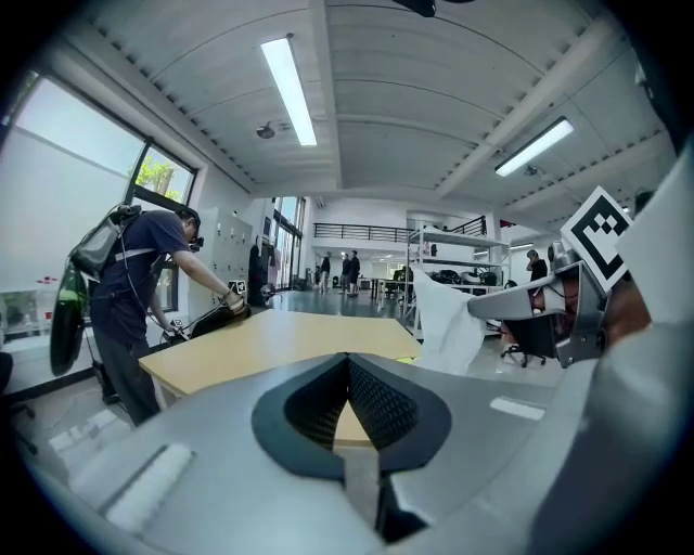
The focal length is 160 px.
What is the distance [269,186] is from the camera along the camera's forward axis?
275.6 centimetres

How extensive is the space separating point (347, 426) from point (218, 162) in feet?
9.974

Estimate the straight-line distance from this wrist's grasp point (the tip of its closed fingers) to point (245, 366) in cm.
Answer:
48.4

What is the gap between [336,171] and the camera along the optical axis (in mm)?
2205

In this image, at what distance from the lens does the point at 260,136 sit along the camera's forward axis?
1.219 metres

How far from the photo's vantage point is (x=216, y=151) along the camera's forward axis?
5.194 ft

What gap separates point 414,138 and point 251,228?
2.702m

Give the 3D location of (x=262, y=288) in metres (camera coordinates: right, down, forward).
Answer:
(-1.786, 0.277, 3.243)

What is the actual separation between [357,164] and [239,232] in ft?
6.719

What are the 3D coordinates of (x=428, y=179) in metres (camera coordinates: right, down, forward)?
(1.391, -1.649, 2.389)

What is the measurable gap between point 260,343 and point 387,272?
4781mm

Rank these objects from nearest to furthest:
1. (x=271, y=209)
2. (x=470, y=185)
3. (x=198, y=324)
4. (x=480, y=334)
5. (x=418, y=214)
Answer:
(x=480, y=334) → (x=198, y=324) → (x=470, y=185) → (x=271, y=209) → (x=418, y=214)

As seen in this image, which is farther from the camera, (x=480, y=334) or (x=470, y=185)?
(x=470, y=185)

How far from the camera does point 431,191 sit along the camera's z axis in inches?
105.60

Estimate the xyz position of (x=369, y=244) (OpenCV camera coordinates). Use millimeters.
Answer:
(655, -940, 4801)

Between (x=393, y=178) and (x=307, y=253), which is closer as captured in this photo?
(x=393, y=178)

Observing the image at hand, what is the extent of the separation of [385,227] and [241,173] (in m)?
3.878

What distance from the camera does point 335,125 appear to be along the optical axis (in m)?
1.340

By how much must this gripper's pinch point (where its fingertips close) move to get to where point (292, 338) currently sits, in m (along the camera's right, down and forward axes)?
(-0.252, 0.227, 0.572)

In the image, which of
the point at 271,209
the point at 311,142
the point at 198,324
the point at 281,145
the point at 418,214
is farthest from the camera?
the point at 418,214

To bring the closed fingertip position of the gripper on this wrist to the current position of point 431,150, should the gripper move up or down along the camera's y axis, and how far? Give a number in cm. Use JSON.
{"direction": "up", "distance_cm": 172.8}

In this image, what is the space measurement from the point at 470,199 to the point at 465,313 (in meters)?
3.764

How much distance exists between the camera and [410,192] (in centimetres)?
269.0

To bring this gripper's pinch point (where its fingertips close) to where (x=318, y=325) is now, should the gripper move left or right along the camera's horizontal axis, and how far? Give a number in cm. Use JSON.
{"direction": "left", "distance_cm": 17.4}

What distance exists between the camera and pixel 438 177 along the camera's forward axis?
2.285 metres

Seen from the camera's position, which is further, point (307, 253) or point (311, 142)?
point (307, 253)

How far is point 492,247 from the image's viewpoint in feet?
8.708
